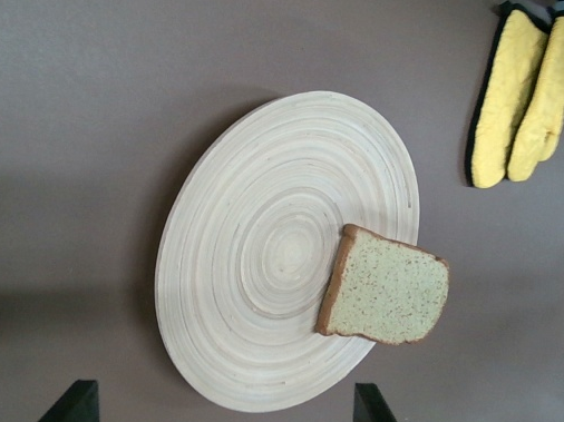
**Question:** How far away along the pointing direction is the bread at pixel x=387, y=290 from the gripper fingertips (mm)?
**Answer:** 286 millimetres

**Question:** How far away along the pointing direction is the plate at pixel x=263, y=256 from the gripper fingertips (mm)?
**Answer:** 236 millimetres

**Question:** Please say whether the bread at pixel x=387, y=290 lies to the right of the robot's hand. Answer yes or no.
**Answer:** Yes

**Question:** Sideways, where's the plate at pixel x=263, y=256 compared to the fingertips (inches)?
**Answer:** Right by 0.7 inches

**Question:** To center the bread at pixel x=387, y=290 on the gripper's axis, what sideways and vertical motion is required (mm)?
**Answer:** Right by 148 millimetres and down by 28 millimetres

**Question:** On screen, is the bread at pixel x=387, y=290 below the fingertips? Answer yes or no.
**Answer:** No

